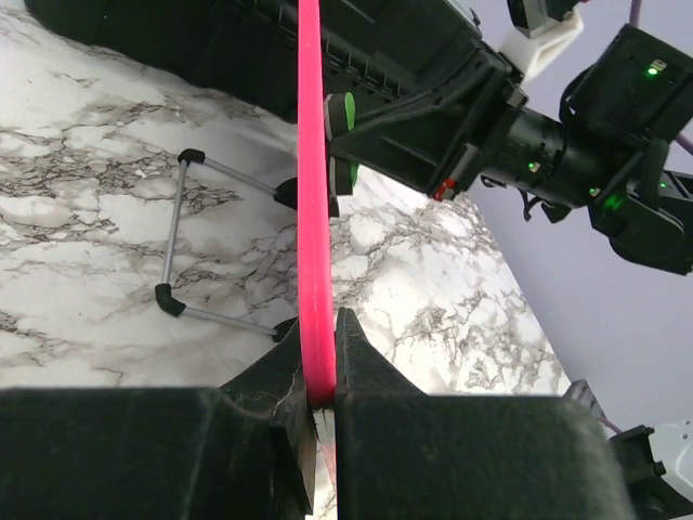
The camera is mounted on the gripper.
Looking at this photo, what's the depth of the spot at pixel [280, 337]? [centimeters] 34.9 cm.
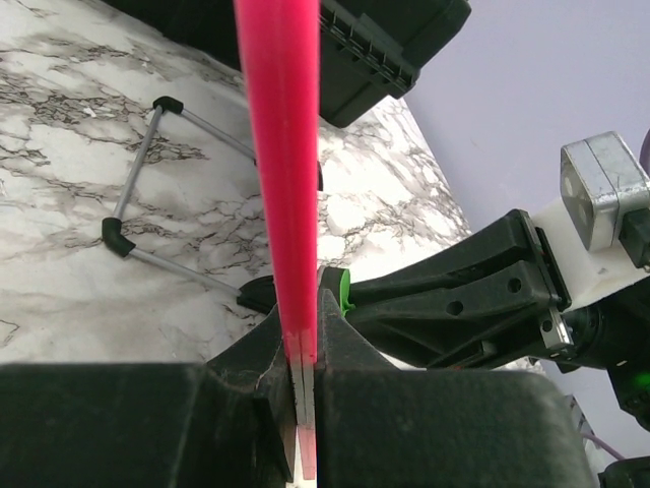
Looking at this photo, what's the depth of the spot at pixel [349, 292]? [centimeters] 23.7 cm.
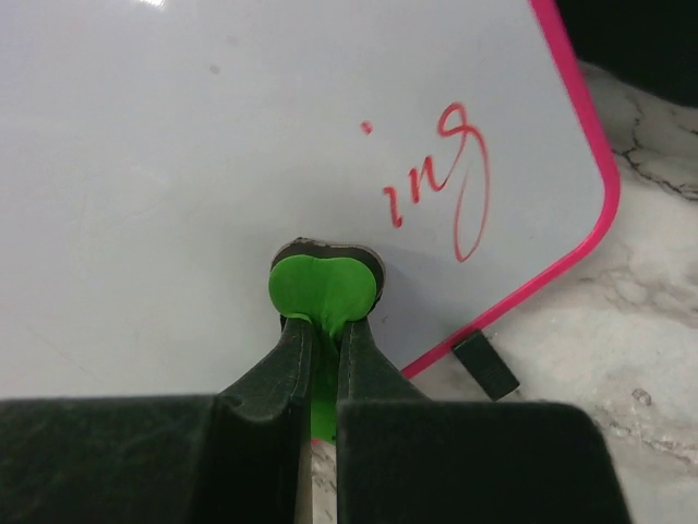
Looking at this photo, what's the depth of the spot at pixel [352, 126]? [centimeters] 13.3 cm.
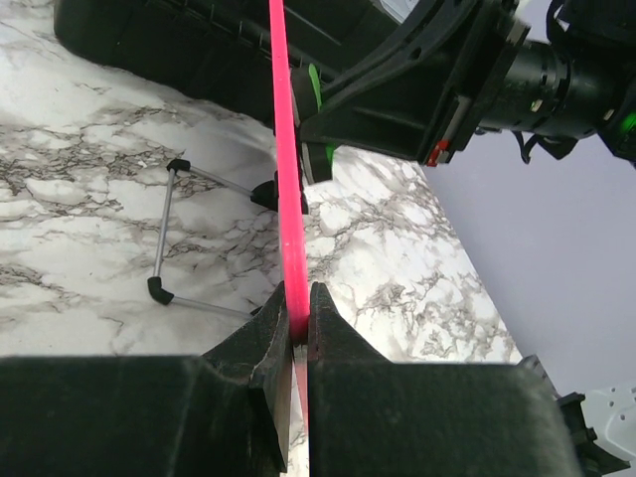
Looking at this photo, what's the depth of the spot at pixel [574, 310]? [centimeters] 73.1 cm.
